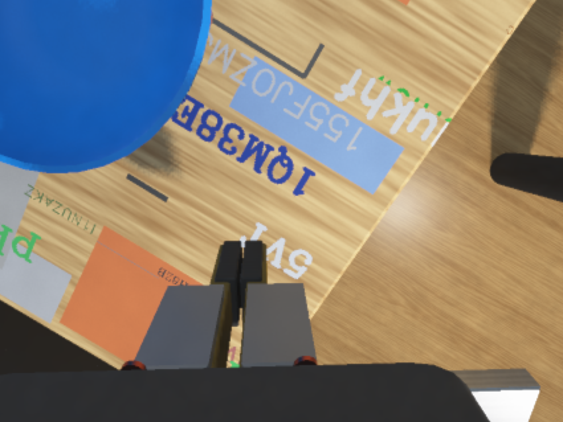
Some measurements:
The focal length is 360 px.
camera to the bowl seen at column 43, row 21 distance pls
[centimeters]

approx. 17.4 cm

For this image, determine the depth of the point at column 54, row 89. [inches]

approx. 7.0 in

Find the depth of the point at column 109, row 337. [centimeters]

approx. 21.2 cm

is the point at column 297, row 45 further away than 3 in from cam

yes

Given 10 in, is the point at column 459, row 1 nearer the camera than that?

yes

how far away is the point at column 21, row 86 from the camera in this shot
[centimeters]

approx. 17.5 cm

